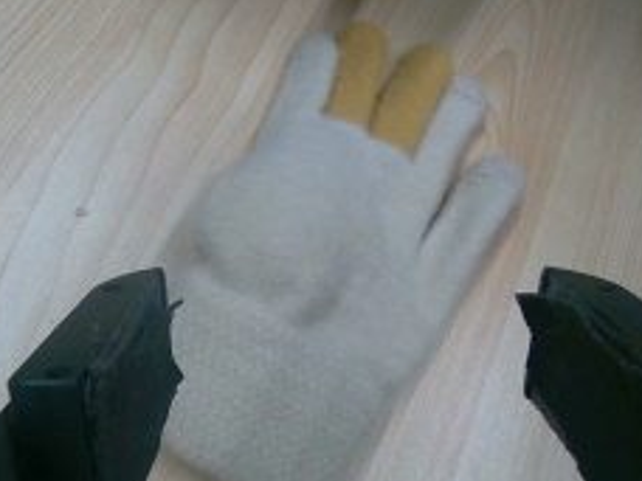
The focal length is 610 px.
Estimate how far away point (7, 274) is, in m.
0.20
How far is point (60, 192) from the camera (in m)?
0.21
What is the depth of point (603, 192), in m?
0.26
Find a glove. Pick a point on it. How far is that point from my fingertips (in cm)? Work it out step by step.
Where the fingertips would meet: at (339, 297), depth ≈ 10.8 cm
Glove: at (328, 246), depth ≈ 19.1 cm
Forward = object depth − fingertip depth = 19.1 − 10.8 = 8.3 cm
Right of the fingertips ≈ 0.0 cm
Down from the fingertips ≈ -2.0 cm
Straight-line distance = √(forward² + right² + down²) = √(8.3² + 0.0² + (-2.0)²) = 8.5 cm
